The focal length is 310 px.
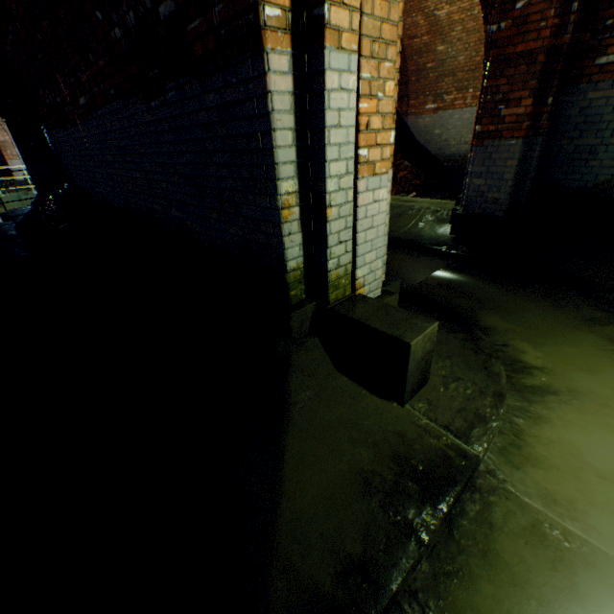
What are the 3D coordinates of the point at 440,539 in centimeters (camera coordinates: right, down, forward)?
(69, 121, 159)

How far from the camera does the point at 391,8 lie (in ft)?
5.94

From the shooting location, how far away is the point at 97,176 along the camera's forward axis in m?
5.61

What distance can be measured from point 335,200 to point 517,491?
208cm

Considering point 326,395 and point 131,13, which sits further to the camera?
point 131,13

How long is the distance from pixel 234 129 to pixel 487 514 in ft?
9.23

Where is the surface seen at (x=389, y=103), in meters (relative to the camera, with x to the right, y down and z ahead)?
(0.56, -1.37, 2.06)

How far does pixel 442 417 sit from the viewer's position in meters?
2.09

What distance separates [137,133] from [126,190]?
1.46m

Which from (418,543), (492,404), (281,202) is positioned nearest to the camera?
(418,543)

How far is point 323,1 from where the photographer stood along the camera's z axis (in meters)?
1.54

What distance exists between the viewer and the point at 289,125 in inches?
74.1

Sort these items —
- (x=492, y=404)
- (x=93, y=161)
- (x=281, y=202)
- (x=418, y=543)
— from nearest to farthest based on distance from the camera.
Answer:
(x=418, y=543) → (x=281, y=202) → (x=492, y=404) → (x=93, y=161)

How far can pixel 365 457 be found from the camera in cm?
185

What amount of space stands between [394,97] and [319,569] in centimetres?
297

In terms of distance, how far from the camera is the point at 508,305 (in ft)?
11.8

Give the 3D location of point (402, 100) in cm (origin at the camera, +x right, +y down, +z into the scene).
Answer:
(333, -722, 1072)

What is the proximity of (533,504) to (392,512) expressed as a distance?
83 centimetres

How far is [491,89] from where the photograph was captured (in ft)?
14.4

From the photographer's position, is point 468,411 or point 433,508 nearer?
point 433,508

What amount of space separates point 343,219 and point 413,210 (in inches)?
189

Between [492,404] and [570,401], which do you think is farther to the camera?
[570,401]

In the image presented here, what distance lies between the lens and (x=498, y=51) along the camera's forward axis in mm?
4172
